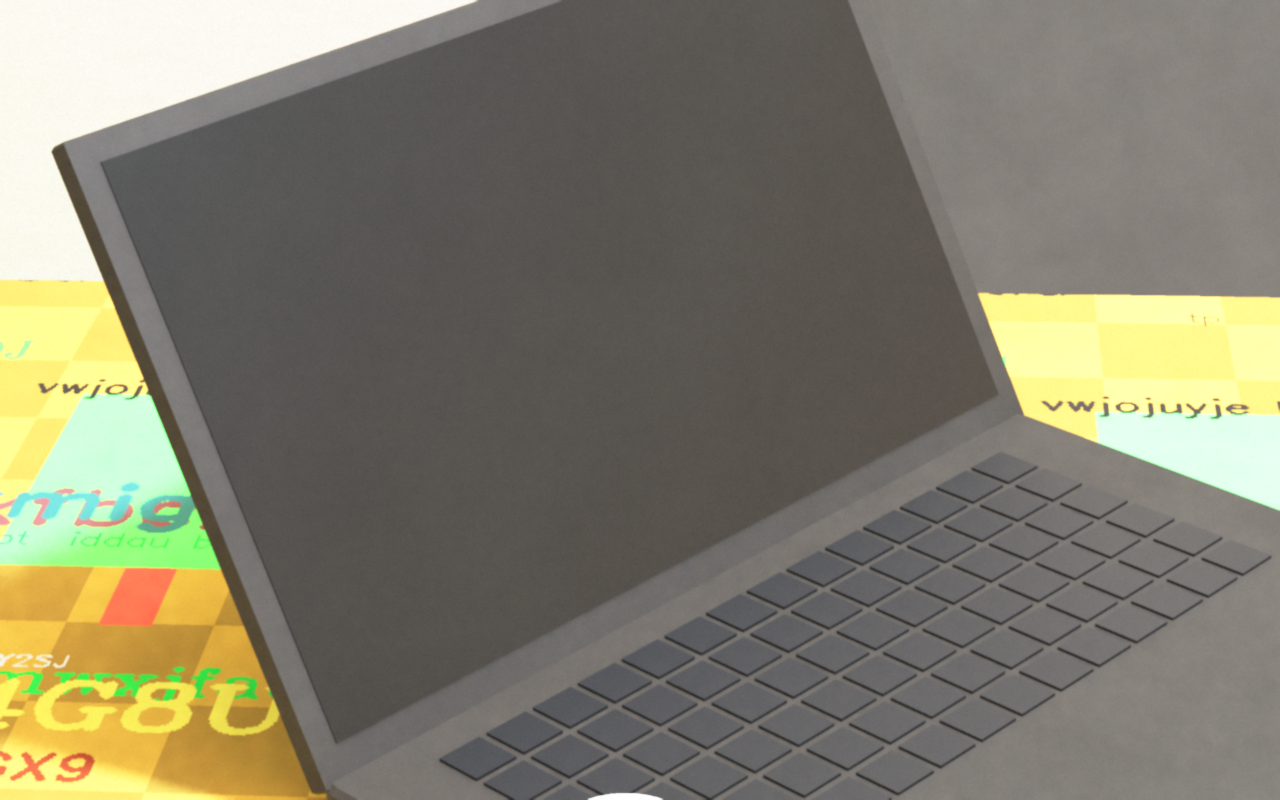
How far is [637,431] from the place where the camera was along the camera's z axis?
0.998m

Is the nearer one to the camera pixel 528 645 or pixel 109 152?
pixel 109 152

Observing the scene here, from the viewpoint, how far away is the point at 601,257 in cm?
100.1

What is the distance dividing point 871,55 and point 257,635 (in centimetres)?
33.1

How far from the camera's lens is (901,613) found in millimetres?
982

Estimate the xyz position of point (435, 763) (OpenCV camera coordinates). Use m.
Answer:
(-0.060, 0.106, 0.912)

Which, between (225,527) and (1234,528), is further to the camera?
(1234,528)

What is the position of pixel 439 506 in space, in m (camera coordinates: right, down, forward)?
(-0.061, 0.032, 0.945)

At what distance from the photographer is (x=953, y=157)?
2416mm

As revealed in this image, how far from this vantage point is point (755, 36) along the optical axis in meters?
1.060

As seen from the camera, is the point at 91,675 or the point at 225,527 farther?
the point at 91,675

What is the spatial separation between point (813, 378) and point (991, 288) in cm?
143.2

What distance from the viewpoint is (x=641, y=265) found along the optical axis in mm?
1011

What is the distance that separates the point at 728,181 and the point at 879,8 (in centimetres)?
135.5

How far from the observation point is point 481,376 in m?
0.963

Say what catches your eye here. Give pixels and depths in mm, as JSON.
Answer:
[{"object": "laptop", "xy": [653, 432], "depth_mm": 1002}]

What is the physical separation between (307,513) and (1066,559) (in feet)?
0.836

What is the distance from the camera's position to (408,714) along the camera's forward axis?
0.925 metres
